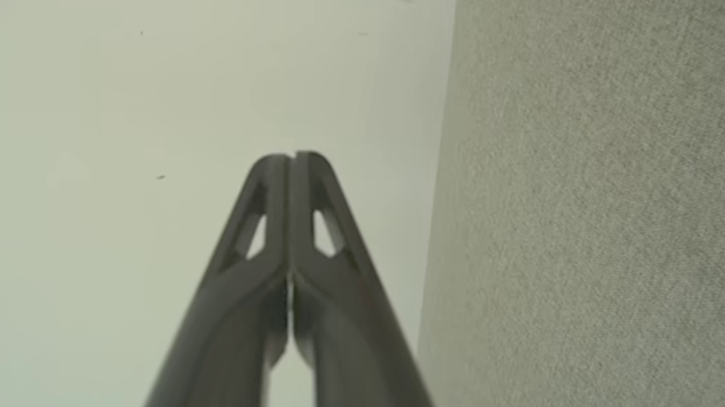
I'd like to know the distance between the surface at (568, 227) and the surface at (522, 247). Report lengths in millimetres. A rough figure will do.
49

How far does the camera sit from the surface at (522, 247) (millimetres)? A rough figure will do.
313

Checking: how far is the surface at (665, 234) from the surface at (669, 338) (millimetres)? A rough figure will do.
32

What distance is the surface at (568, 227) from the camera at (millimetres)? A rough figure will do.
266

